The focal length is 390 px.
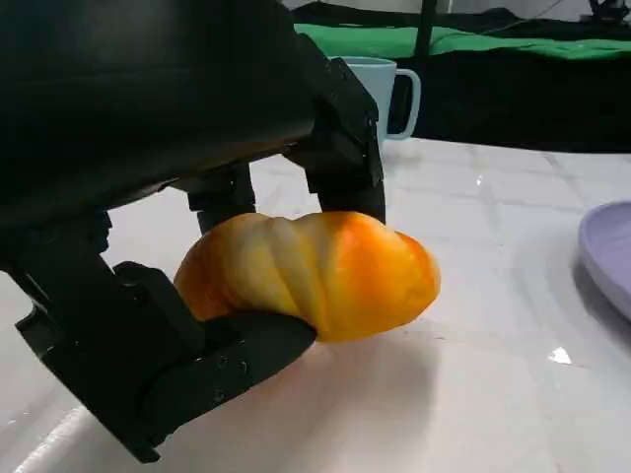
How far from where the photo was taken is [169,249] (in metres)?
0.259

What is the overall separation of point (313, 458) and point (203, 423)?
4.5 cm

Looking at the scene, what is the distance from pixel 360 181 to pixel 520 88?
0.567 metres

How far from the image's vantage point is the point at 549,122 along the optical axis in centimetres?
59.1

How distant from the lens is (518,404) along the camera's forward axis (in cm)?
16.5

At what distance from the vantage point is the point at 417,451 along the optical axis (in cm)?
14.5

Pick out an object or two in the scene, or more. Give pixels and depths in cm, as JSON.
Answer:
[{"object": "bread", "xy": [311, 271], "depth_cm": 11.6}]

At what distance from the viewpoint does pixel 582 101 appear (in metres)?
0.576

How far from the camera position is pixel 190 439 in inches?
5.72

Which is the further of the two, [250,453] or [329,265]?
[250,453]

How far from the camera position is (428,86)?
0.601 meters

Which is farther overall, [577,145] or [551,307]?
[577,145]

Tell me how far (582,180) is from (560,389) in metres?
0.326

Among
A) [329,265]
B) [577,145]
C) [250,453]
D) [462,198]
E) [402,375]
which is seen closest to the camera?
[329,265]

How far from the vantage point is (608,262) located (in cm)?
24.7

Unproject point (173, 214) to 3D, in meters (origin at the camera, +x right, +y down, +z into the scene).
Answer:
(-0.115, -0.019, 0.303)

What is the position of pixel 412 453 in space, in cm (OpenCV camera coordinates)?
(3.4, 8.1, 14.4)

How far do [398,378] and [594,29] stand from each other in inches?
37.57
